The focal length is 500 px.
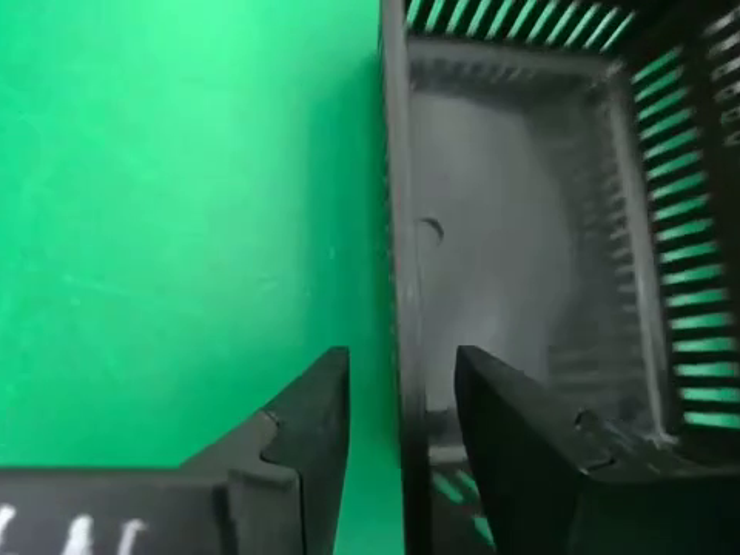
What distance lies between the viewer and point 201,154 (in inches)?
5.54

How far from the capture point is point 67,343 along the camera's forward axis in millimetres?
122

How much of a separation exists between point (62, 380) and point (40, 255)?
0.033m

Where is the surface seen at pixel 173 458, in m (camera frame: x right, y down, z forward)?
(-0.049, 0.045, 0.122)

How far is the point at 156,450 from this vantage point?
0.122 m

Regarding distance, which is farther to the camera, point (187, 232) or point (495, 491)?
point (187, 232)

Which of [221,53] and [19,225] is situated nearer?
[19,225]

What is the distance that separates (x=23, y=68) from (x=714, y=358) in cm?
21.0

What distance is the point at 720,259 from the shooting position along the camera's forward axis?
0.142 metres

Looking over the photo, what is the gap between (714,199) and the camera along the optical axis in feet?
0.470

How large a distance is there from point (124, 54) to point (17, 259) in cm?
6.6

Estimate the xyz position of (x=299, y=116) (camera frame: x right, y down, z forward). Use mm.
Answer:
(-22, -49, 151)

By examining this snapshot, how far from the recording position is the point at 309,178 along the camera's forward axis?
0.483 ft

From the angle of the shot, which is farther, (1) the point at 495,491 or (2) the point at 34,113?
(2) the point at 34,113

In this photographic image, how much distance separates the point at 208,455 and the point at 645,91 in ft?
0.595

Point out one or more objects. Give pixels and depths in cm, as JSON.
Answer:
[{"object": "lone black basket", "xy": [521, 232], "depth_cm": 15.6}]

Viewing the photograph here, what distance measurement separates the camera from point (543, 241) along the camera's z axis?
157mm

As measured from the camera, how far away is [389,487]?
0.438 ft
